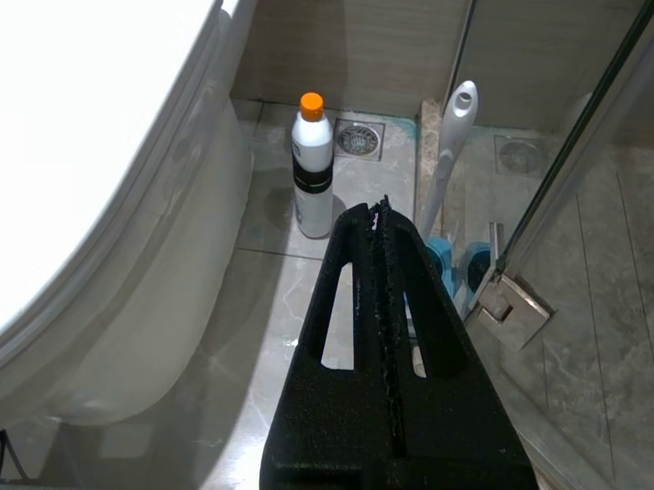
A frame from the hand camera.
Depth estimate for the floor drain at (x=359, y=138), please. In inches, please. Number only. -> 40.7
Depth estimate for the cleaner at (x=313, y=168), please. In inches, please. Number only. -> 29.4
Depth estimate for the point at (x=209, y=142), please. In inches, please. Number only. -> 21.4
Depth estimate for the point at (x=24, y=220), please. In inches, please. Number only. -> 14.4
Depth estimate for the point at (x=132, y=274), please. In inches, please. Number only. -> 17.6
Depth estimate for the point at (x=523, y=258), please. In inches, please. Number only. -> 17.1
